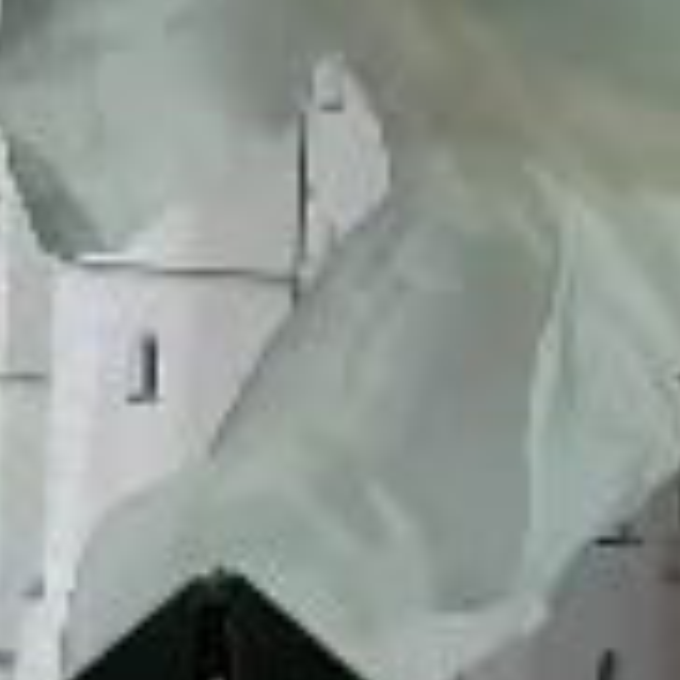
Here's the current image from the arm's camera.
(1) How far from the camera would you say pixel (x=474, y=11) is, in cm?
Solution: Estimated at 37 cm.
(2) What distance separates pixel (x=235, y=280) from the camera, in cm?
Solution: Estimated at 38 cm.
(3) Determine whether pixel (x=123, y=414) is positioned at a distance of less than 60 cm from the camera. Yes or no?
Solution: Yes
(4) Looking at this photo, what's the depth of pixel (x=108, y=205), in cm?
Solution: Somewhere near 37 cm.
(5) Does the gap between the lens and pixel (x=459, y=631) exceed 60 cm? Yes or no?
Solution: No
